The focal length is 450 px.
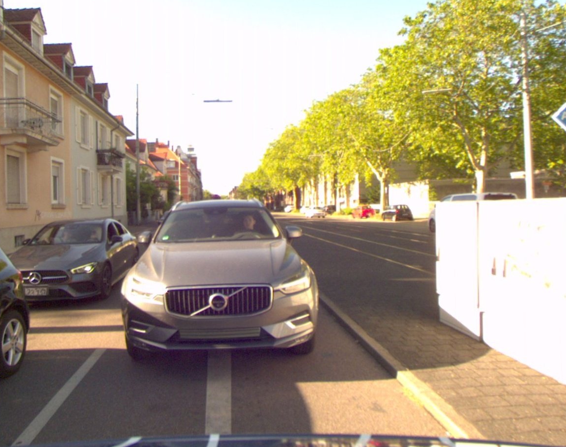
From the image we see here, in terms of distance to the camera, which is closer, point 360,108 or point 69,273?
point 69,273

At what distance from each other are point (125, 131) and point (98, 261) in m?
26.4

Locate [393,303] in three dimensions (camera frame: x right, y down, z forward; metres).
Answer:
(1.61, 1.22, 7.24)

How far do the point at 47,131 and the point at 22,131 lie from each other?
4.81 m

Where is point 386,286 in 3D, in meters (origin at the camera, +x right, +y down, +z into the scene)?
(1.79, 1.15, 8.57)

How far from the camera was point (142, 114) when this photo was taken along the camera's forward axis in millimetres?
35915

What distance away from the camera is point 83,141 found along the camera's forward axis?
23076mm

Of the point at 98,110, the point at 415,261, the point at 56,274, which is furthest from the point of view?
the point at 98,110

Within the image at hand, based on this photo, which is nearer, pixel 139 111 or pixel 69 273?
pixel 69 273

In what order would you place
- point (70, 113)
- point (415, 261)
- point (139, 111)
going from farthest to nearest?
1. point (139, 111)
2. point (70, 113)
3. point (415, 261)

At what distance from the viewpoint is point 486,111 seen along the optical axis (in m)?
30.9

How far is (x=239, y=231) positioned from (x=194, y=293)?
2474 mm

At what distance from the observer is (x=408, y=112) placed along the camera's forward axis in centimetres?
3151

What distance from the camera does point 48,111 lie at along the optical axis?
17.6m

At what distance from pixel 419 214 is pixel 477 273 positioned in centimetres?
4278

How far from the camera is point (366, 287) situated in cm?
863

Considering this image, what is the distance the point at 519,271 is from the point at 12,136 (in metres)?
14.4

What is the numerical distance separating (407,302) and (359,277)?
244cm

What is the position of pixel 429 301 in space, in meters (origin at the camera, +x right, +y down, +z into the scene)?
(2.18, 1.20, 7.36)

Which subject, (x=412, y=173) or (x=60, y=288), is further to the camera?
(x=412, y=173)

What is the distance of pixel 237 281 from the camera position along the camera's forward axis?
4060 millimetres

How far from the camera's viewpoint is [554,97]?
1087 inches

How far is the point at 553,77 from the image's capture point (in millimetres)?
27975
